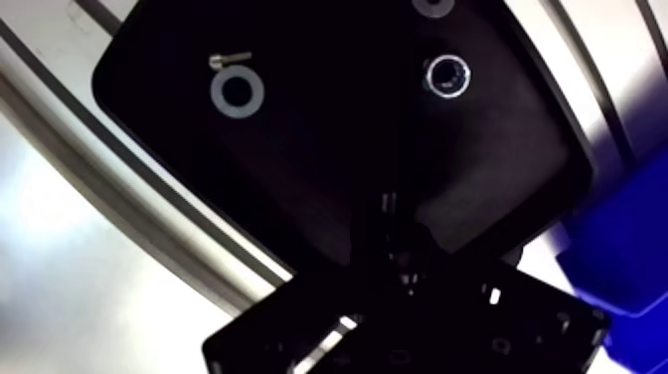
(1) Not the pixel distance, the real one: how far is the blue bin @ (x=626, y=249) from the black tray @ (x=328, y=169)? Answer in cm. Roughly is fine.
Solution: 15 centimetres
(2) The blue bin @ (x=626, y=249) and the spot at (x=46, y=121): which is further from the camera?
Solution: The spot at (x=46, y=121)
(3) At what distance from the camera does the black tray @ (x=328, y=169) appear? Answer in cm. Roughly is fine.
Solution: 17 centimetres
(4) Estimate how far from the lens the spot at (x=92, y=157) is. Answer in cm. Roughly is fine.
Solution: 18 centimetres
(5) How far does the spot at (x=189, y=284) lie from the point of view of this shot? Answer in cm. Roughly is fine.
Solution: 20 centimetres
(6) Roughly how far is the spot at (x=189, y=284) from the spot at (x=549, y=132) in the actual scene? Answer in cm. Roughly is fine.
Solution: 20 centimetres
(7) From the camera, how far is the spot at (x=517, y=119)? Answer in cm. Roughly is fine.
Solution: 15 centimetres
